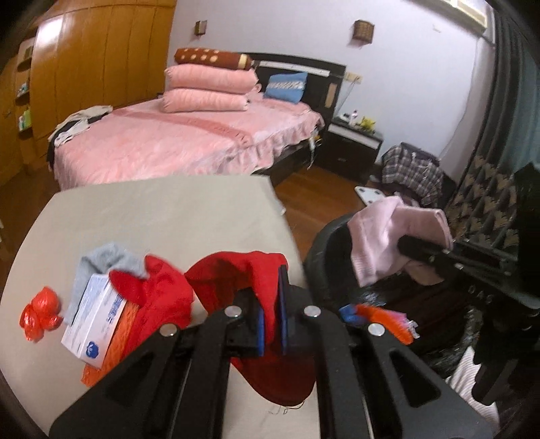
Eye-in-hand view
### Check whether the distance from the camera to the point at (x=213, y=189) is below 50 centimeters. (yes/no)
yes

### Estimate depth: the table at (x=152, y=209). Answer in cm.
Depth: 33.6 centimeters.

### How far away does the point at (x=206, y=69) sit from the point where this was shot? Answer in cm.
That's 101.7 centimeters.

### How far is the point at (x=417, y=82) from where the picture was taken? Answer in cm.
Looks like 125.5 centimeters.

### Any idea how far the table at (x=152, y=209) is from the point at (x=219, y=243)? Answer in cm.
Around 15.4 centimeters.

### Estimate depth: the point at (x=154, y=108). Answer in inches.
About 51.4 inches from the camera.

